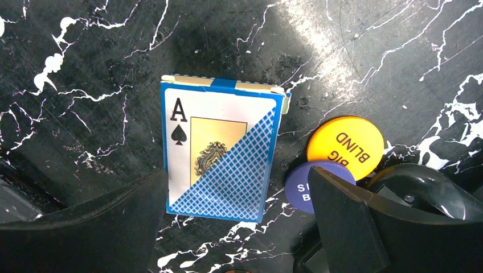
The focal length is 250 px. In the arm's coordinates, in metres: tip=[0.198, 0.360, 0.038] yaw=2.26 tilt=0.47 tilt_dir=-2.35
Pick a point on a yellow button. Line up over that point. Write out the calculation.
Yellow button: pixel (346, 142)
Going straight down, the gripper lands at: (228, 168)
Error right in the picture: about 0.074 m
Error up in the picture: about 0.011 m
Picture right, in the arm's axes = (cos(yaw), sin(yaw)) = (cos(2.26), sin(2.26)) = (-0.636, 0.772)
Picture up, in the arm's axes = (-sin(yaw), cos(yaw)) = (-0.772, -0.636)
Move = error right * picture right + error up * picture up = 0.074 * (-0.636, 0.772) + 0.011 * (-0.772, -0.636) = (-0.056, 0.050) m
New position = tip + move = (0.198, 0.360) + (-0.056, 0.050) = (0.142, 0.410) m
Distance to move = sqrt((-0.056)^2 + 0.050^2) = 0.075 m
Lined up already (within 0.02 m)? 0.075 >= 0.02, so no
